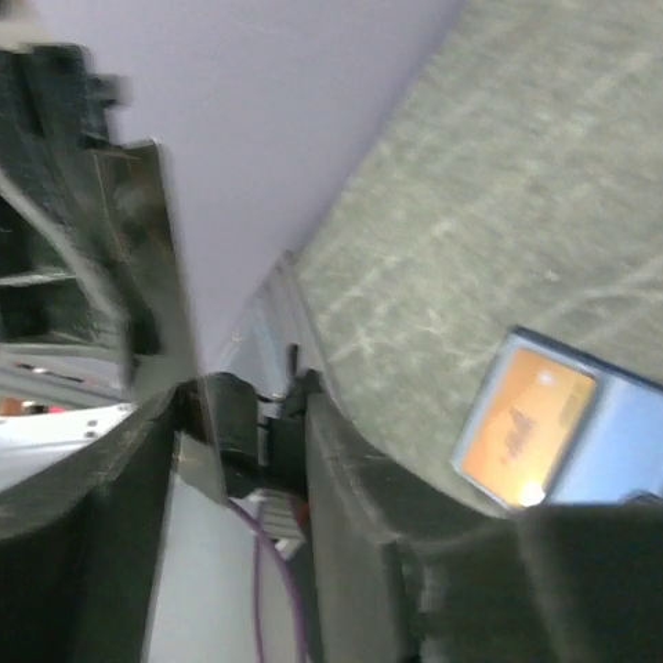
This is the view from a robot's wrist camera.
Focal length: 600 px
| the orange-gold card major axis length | 87 mm |
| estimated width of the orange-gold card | 54 mm |
